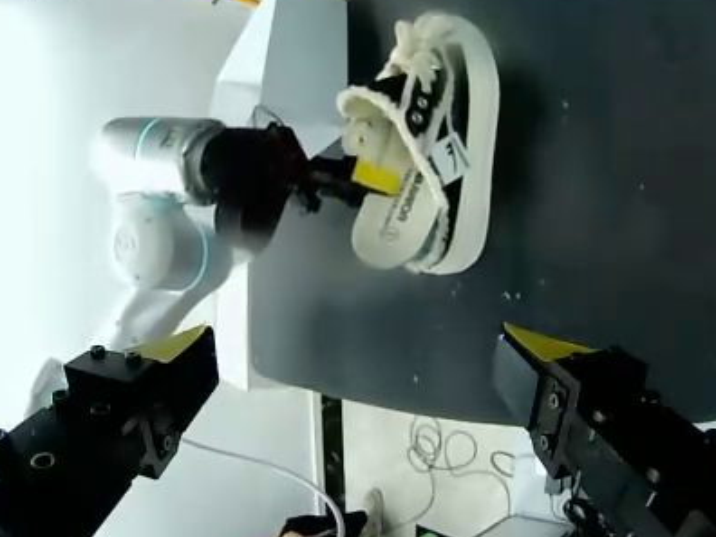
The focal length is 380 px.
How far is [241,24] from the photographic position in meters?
1.647

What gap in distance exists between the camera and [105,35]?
1.285 metres

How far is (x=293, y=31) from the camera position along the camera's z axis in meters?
0.496

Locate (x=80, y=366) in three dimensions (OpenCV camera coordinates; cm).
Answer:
(-6.6, 2.7, 7.2)

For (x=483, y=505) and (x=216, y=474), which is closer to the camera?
(x=483, y=505)

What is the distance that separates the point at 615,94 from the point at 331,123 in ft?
1.279

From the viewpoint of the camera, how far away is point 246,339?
4.106 ft

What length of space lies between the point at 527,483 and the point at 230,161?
3.521 feet

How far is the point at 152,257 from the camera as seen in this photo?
36.9 cm

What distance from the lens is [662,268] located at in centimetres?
19.2

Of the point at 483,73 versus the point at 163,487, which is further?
the point at 163,487

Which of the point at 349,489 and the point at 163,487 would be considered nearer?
the point at 163,487

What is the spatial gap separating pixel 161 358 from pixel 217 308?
161.5 centimetres

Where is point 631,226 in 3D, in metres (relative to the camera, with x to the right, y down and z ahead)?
(0.187, -0.020, 0.212)

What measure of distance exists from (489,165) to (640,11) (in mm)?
192

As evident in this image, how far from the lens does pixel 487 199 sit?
31.0 centimetres

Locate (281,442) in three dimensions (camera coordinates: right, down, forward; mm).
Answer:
(-373, 878, 1747)

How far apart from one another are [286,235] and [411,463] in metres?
1.202

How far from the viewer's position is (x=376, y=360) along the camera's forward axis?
1.439 ft

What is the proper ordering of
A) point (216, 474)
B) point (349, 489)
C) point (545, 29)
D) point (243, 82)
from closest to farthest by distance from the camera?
1. point (545, 29)
2. point (243, 82)
3. point (216, 474)
4. point (349, 489)

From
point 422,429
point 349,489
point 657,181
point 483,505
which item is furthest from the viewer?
point 349,489

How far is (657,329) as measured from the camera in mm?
193

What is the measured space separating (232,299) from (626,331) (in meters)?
1.374
